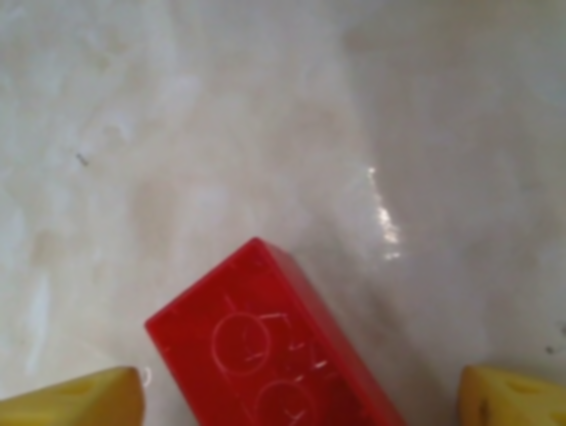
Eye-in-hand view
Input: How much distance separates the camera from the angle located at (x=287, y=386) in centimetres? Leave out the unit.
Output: 8.2
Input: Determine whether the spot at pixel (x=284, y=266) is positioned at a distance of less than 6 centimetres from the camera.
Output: Nope
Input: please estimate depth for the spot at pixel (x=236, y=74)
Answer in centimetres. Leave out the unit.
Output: 12.5
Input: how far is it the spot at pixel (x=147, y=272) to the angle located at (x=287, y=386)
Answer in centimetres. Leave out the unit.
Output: 5.7
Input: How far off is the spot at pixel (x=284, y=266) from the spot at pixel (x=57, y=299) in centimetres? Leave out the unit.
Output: 7.7
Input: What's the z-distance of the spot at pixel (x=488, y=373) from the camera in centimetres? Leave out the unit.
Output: 8.2
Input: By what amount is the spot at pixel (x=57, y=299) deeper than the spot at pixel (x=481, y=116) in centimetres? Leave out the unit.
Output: 2.4
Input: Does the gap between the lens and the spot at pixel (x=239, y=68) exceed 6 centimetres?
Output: Yep
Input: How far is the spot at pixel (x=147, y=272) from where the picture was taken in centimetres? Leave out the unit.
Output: 12.0
